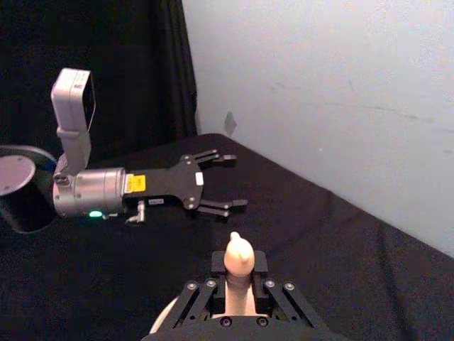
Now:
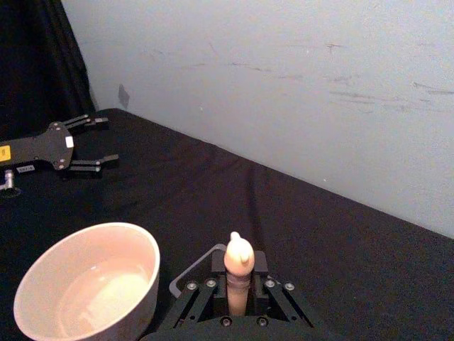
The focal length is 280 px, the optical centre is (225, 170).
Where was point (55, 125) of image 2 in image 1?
[186, 158]
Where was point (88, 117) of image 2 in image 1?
[216, 153]
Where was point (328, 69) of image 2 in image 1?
out of view
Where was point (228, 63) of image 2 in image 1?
[370, 106]
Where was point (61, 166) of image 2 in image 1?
[191, 205]
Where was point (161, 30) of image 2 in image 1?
[288, 64]
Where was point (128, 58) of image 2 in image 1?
[243, 88]
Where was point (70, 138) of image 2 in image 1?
[200, 174]
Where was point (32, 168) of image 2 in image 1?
[162, 202]
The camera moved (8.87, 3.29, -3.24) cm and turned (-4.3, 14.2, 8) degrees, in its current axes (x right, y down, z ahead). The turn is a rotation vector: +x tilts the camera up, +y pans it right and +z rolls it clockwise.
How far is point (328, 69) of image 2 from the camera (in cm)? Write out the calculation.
Same point in image 1: out of view, so can't triangulate
Depth by eye ≈ 37.6 cm
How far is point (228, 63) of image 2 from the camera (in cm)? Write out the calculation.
Same point in image 1: (370, 106)
Lens distortion: small
With the camera's turn undone = (370, 106) rotated by (4.3, -14.2, -8) degrees = (282, 76)
Disparity in x = 282 − 228 = 54 px
Pixels from centre = 282 − 225 = 57 px
Depth = (focal length × move right − pixels from centre × move ahead) ÷ disparity = (280 × 8.87 − 57 × (-3.24)) ÷ 54 = (2483.6 − (-184.68)) ÷ 54 = 2668.28 ÷ 54 = 49.4 cm
